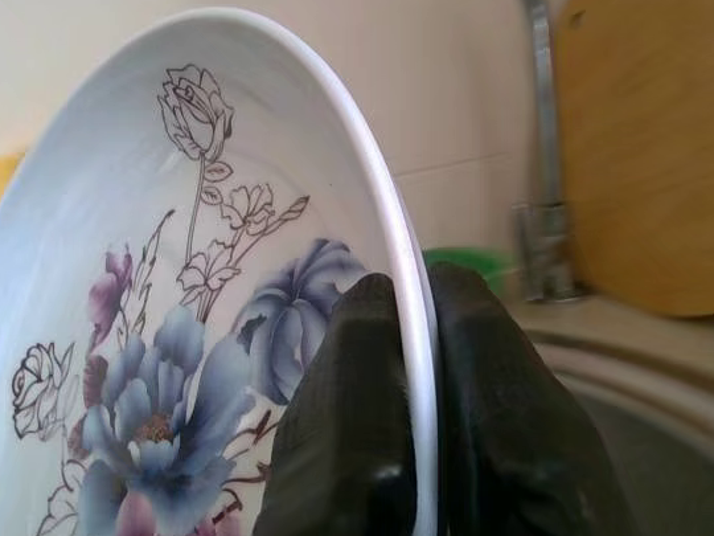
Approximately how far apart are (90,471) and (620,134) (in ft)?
1.278

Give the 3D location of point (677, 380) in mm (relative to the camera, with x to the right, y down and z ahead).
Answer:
(180, 63, 298)

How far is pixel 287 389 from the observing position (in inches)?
4.75

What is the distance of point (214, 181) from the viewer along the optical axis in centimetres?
15.4

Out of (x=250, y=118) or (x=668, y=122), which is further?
(x=668, y=122)

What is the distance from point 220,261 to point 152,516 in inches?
2.64

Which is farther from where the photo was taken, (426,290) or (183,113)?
(183,113)

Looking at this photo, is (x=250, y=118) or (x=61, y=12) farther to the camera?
(x=61, y=12)

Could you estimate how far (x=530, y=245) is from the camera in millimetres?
422

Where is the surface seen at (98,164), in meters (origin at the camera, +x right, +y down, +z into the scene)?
(-0.088, -0.035, 0.182)

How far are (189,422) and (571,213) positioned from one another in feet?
1.243

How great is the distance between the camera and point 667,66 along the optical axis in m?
0.352

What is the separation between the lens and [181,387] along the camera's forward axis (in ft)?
0.470

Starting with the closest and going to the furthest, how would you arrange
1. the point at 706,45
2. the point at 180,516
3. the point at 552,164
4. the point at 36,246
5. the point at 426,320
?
the point at 426,320, the point at 180,516, the point at 36,246, the point at 706,45, the point at 552,164

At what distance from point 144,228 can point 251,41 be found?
7.8cm

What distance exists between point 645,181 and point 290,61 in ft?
1.098

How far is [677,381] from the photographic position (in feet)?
0.975

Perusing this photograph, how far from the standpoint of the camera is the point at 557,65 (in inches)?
17.61

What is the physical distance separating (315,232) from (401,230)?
52 millimetres

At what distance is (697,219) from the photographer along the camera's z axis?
33.1 centimetres

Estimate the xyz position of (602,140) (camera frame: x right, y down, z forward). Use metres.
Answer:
(0.189, -0.098, 0.405)

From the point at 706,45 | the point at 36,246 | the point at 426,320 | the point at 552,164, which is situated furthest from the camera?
the point at 552,164

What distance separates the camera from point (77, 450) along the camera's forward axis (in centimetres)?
16.9
